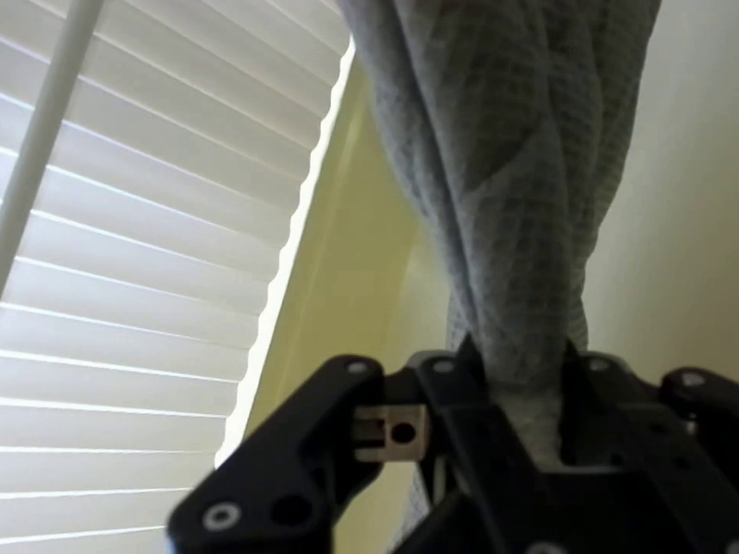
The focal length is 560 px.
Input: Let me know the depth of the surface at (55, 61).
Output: 25.1 centimeters
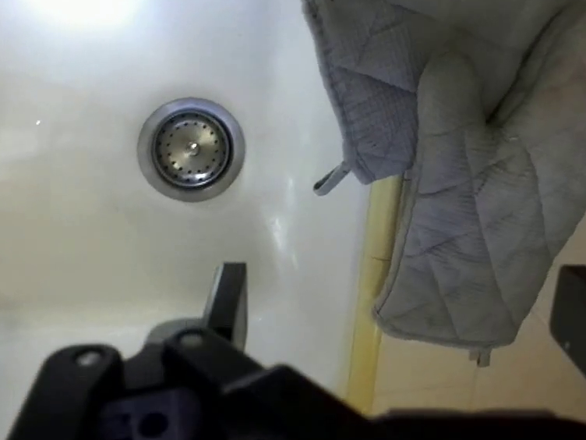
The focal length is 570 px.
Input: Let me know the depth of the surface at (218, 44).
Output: 57.1 centimeters
